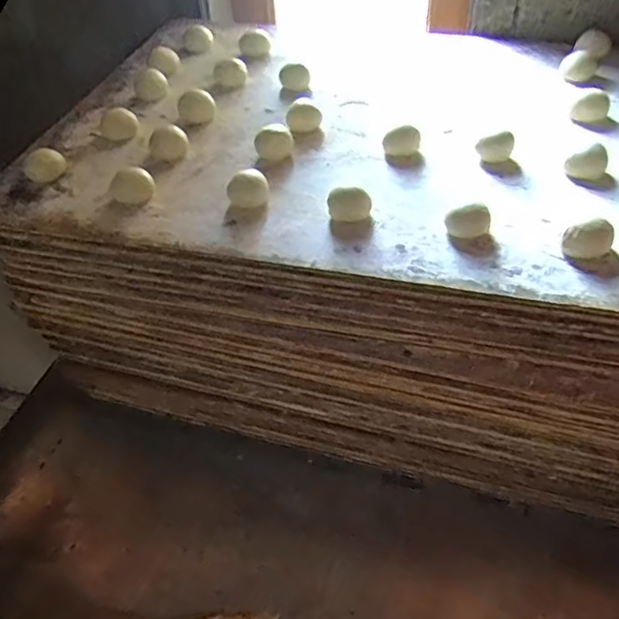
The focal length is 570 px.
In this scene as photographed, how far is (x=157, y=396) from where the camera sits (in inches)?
22.91

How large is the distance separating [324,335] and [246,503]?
0.623 ft

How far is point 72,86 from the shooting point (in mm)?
959

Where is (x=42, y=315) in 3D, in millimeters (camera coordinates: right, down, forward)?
(-248, 5, 533)

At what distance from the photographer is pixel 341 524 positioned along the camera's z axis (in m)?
0.510

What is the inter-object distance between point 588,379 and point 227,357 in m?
0.278

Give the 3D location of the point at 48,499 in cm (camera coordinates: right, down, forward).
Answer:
(-24.4, 17.7, 53.6)

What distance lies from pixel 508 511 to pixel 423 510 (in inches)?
2.98

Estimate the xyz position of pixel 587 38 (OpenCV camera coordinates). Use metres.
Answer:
(0.302, -0.294, 0.622)

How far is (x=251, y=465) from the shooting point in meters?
0.551

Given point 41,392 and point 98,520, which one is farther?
point 41,392

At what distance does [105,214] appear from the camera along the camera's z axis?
46.2 centimetres

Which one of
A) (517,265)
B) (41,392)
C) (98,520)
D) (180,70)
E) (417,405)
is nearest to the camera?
(517,265)

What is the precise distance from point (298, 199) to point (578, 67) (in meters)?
0.346

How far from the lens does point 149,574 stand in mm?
489

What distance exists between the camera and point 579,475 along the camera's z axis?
454 mm

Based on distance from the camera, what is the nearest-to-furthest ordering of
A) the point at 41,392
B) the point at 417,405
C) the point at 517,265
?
the point at 517,265
the point at 417,405
the point at 41,392

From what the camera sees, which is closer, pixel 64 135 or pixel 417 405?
pixel 417 405

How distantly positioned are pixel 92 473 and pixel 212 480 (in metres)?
0.117

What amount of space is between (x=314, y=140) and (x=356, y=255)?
164 mm

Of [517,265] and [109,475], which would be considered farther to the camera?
[109,475]

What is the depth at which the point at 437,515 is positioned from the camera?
52.1 cm

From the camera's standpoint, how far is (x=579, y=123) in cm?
51.9
